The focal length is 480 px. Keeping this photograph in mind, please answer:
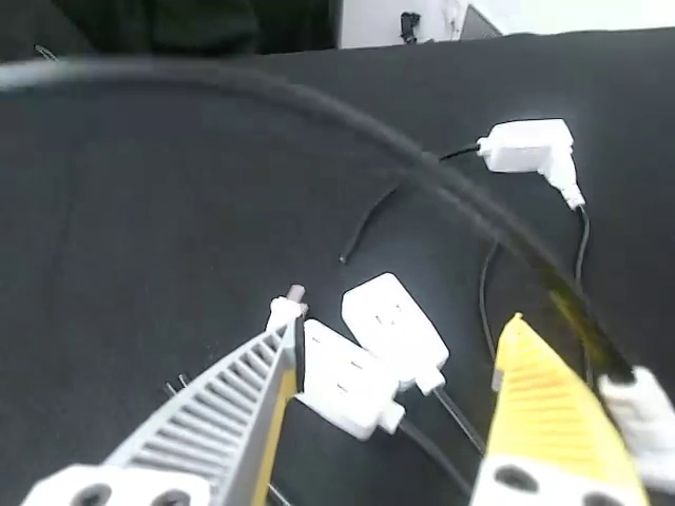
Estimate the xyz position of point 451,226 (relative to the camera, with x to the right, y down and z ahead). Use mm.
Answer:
(76, -13, 293)

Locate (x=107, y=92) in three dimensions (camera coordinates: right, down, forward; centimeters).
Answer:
(-17.0, -12.0, 37.3)

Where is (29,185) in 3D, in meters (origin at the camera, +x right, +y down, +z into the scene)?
(-0.187, -0.039, 0.303)

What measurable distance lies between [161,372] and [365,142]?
20.8 centimetres

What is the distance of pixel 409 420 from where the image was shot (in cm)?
21.3

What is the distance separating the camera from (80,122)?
1.134 ft

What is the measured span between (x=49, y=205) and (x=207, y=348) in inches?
5.73

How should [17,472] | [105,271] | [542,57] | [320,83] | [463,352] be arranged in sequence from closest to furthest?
[17,472], [463,352], [105,271], [320,83], [542,57]

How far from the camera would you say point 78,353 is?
8.98 inches

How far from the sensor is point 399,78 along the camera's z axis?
1.313 ft

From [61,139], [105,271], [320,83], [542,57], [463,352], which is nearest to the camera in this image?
[463,352]

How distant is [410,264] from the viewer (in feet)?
0.891

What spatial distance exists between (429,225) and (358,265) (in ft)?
0.184

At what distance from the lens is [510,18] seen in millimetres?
1442

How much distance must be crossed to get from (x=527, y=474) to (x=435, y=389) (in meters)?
0.154

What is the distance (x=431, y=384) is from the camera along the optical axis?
0.692ft

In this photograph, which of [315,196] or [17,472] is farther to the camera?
[315,196]

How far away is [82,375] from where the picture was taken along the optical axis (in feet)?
0.726

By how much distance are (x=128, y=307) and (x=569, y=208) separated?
268mm

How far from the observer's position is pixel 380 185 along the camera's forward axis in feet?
1.033

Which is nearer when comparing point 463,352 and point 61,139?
point 463,352

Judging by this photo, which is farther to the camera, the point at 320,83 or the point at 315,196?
the point at 320,83

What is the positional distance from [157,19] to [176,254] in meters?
0.362
